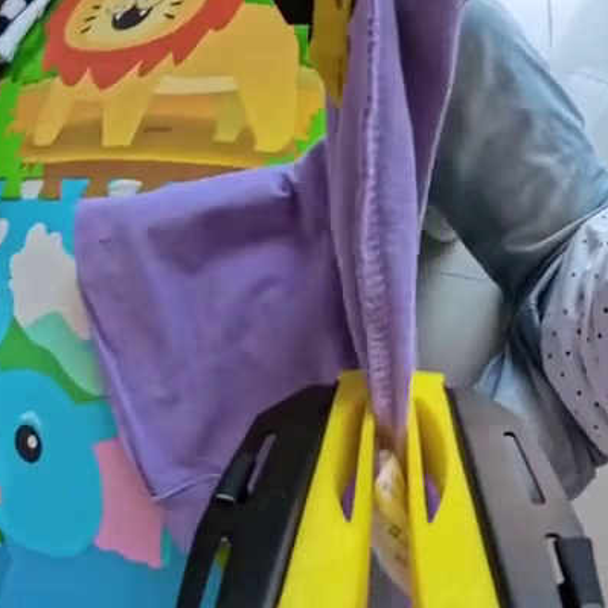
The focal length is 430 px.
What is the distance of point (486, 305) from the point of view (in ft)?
4.100

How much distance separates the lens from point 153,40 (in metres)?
0.640

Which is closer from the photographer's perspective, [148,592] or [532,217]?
[148,592]

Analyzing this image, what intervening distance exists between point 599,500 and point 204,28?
1727mm

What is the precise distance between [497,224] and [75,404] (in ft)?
2.544

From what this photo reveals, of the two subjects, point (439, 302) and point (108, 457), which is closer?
point (108, 457)

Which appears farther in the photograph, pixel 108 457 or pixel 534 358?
pixel 534 358

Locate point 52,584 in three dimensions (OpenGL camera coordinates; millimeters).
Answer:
(-440, -428, -554)

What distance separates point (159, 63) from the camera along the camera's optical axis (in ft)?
2.068

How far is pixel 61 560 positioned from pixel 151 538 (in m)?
0.189

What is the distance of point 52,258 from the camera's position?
622 mm

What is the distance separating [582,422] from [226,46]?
0.832m

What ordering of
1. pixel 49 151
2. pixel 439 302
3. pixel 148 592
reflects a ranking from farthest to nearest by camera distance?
pixel 439 302, pixel 49 151, pixel 148 592

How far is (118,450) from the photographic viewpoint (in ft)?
1.845

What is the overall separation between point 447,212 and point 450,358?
1.858ft

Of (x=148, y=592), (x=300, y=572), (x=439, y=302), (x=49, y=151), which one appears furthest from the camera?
(x=439, y=302)

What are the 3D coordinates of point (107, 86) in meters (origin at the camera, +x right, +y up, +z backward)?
(-0.334, 0.360, -0.644)

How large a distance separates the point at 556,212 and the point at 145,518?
837 millimetres

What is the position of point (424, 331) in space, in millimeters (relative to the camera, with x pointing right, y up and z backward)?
(365, -80, -1270)

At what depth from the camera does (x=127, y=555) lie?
54.1cm

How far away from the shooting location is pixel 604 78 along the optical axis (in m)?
1.357

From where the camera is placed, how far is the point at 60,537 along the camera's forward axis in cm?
56.3

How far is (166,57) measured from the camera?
629 millimetres
